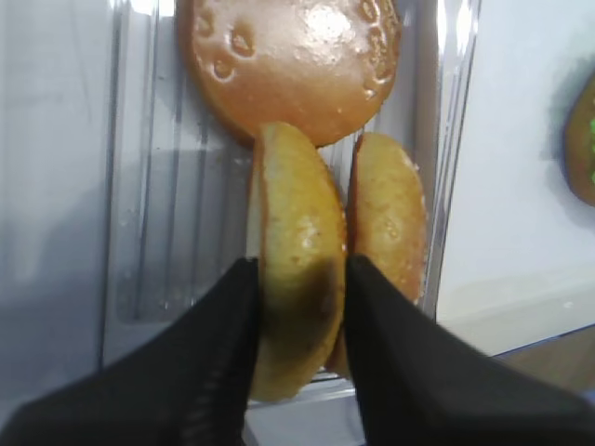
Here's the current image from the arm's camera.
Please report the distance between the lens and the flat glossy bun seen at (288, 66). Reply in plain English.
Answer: I'd estimate 0.17 meters.
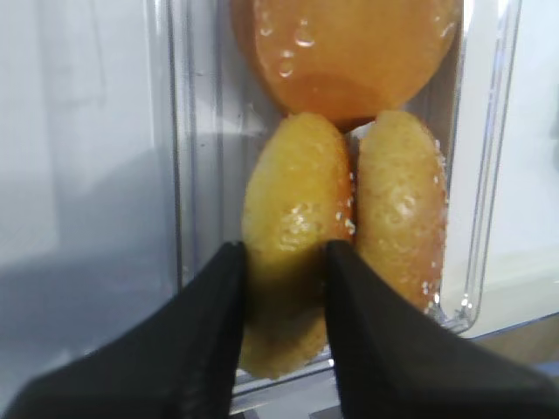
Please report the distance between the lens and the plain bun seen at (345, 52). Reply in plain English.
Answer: I'd estimate 0.16 meters.
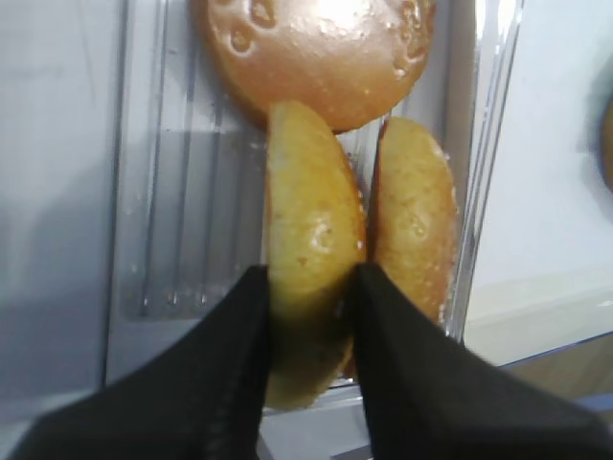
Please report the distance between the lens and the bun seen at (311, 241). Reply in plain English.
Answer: I'd estimate 0.11 meters.
